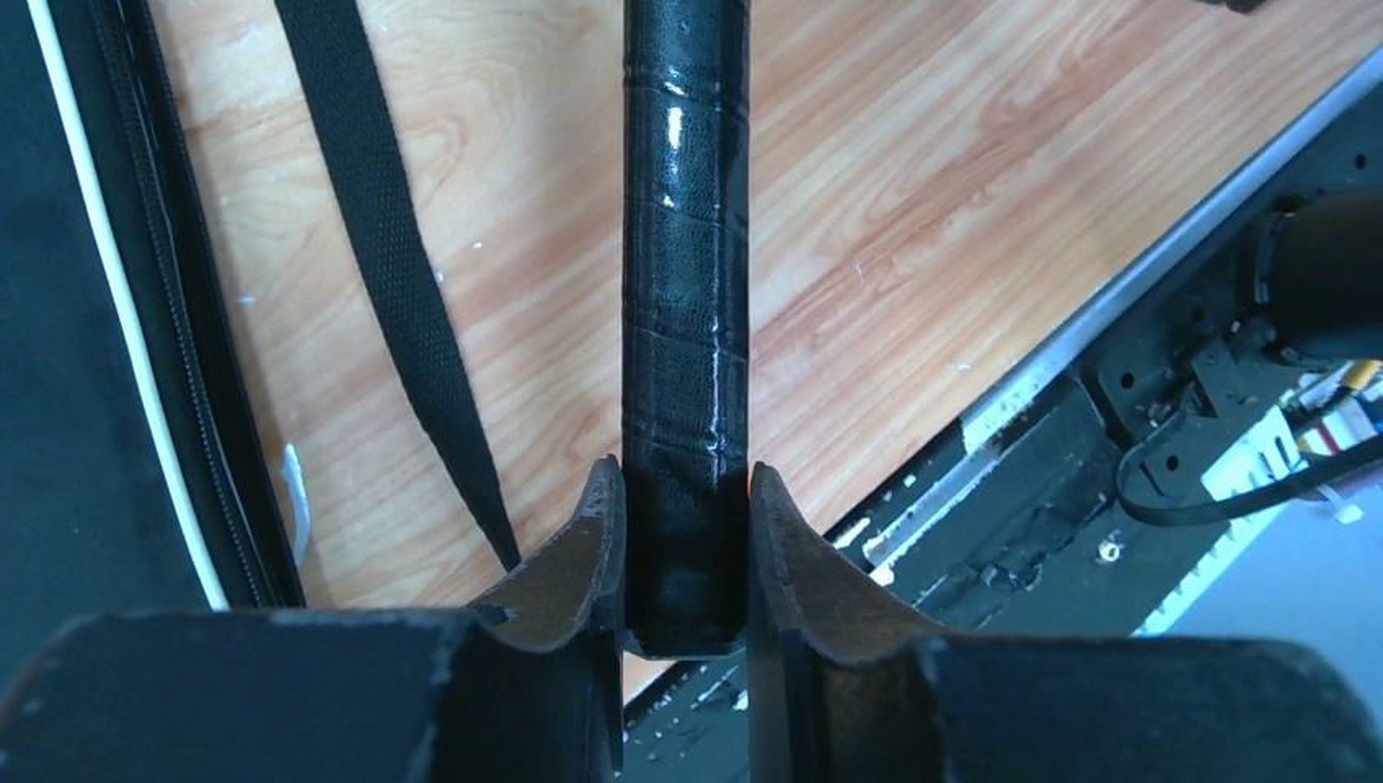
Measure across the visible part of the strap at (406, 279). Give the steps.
Physical span ≈ 1.8 cm
Endpoints: (367, 292), (432, 272)
Span in the image = sqrt((432 - 367)^2 + (292 - 272)^2) = 68 px
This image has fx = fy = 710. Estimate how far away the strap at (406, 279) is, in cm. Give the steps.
Distance = focal length * physical span / span in the image = 710 * 1.8 / 68 = 18.8 cm
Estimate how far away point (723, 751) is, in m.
0.233
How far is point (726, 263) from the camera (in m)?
0.130
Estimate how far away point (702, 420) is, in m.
0.129
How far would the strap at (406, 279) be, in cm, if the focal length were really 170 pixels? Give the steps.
Distance = focal length * physical span / span in the image = 170 * 1.8 / 68 = 4.5 cm
